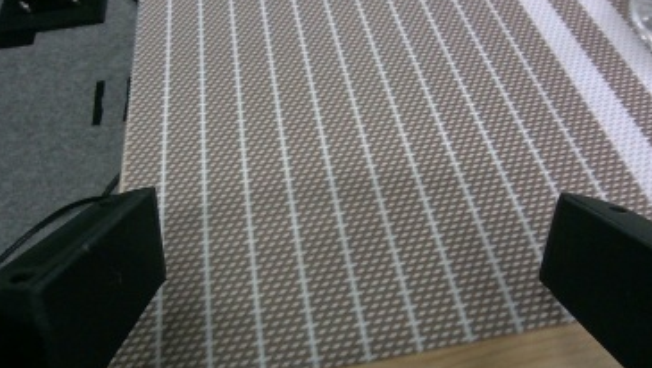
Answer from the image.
Taking depth into account, the spot at column 445, row 217 and the striped placemat at column 340, row 156 are 3.7 centimeters apart.
The striped placemat at column 340, row 156 appears at a camera distance of 12.3 centimeters.
Given the spot at column 133, row 72 and the spot at column 68, row 195, the farther one from the lens is the spot at column 68, row 195.
The distance between the lens and the spot at column 445, row 217 is 11.2 centimeters.
Comparing the spot at column 511, row 367 and the spot at column 413, row 183, the more distant object is the spot at column 413, row 183.
A string stretched from the spot at column 511, row 367 to the spot at column 33, row 154 would measure 107.6 centimeters.
